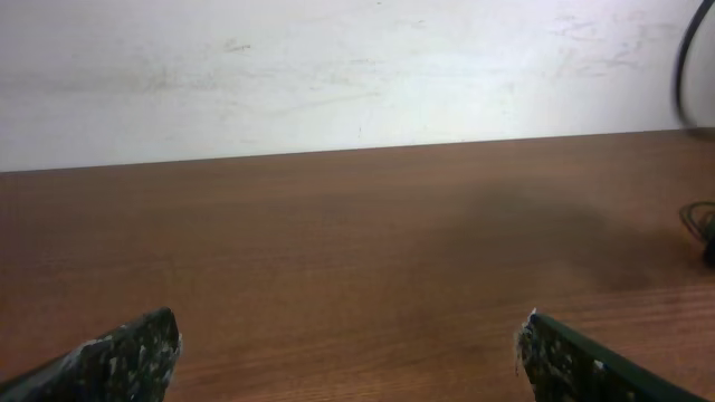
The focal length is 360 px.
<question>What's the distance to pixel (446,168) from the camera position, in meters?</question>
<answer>I'd say 0.562 meters.</answer>
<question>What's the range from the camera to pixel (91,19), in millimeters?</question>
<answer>479 millimeters or so.</answer>
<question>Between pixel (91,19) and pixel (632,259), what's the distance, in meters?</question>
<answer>Looks like 0.718 meters.</answer>
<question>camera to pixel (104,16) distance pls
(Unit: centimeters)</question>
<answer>About 48.0 centimeters from the camera.</answer>
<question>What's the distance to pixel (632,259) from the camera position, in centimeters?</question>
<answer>About 37.2 centimeters.</answer>
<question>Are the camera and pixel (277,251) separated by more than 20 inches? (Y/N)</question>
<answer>N</answer>
